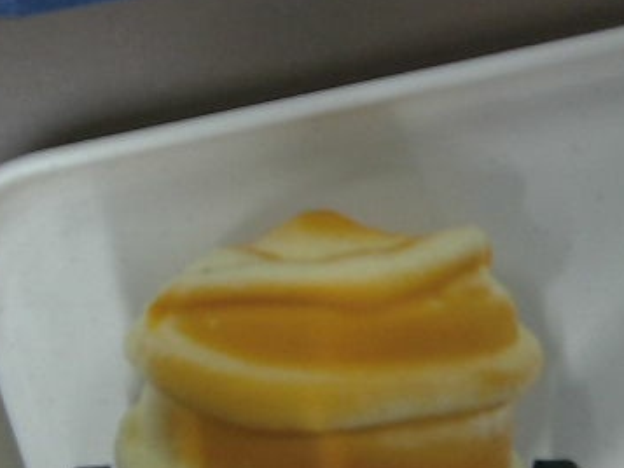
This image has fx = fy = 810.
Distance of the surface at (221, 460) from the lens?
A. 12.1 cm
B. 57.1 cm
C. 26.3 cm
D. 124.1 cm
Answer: A. 12.1 cm
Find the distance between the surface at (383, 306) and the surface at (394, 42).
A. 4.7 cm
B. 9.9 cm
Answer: A. 4.7 cm
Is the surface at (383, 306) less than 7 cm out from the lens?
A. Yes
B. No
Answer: B. No
